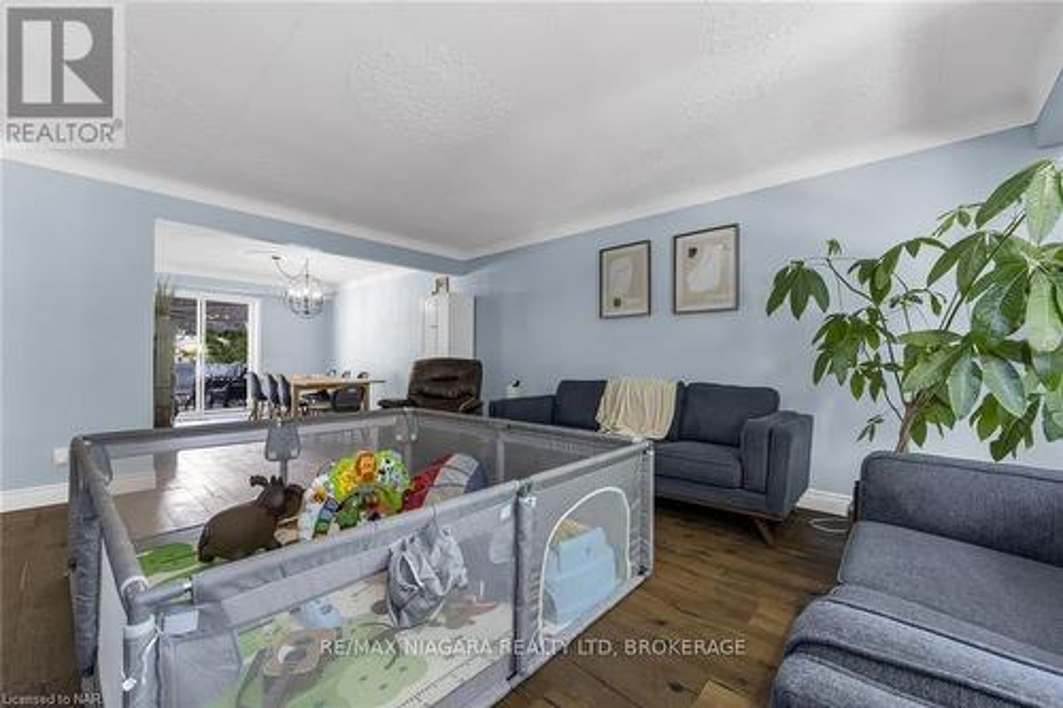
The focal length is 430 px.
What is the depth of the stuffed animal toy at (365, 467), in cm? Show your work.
Endpoints: (366, 451), (366, 483)
True size: about 14.7 cm
Apparent size = 483 - 451 = 32 px
Distance = focal length * true size / apparent size = 430 * 14.7 / 32 = 197.5 cm
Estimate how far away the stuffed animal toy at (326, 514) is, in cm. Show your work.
Endpoints: (327, 498), (326, 534)
True size: about 15.2 cm
Apparent size = sqrt((327 - 326)^2 + (534 - 498)^2) = 36 px
Distance = focal length * true size / apparent size = 430 * 15.2 / 36 = 181.6 cm
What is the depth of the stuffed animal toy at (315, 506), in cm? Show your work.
Endpoints: (323, 473), (306, 540)
True size: about 29.3 cm
Apparent size = sqrt((323 - 306)^2 + (540 - 473)^2) = 69 px
Distance = focal length * true size / apparent size = 430 * 29.3 / 69 = 182.6 cm
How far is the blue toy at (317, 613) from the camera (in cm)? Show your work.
Endpoints: (292, 614), (340, 614)
True size: about 10.9 cm
Apparent size = 340 - 292 = 48 px
Distance = focal length * true size / apparent size = 430 * 10.9 / 48 = 97.6 cm
